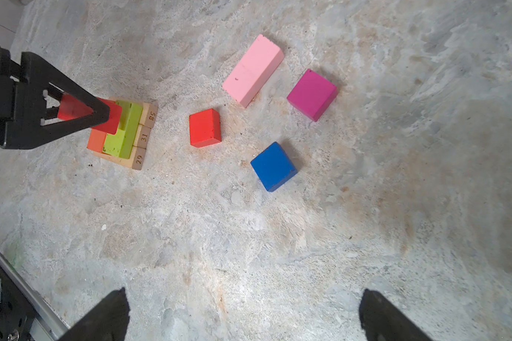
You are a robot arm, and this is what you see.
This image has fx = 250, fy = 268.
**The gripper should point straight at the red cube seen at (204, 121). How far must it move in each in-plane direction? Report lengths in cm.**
Lining the jaws up with the red cube seen at (204, 121) requires a translation of 3.6cm left and 0.9cm up.

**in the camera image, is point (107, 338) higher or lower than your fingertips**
In the camera image, point (107, 338) appears lower than the fingertips.

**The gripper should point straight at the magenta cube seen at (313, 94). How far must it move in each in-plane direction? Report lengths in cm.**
Lining the jaws up with the magenta cube seen at (313, 94) requires a translation of 6.1cm right and 4.2cm up.

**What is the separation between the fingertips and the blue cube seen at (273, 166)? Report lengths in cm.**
Measured at the fingertips, my distance to the blue cube seen at (273, 166) is 13.1cm.

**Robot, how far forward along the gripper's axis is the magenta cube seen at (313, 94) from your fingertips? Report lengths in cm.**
The approach depth from the fingertips to the magenta cube seen at (313, 94) is about 14.8cm.

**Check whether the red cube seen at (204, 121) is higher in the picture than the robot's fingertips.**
Yes.

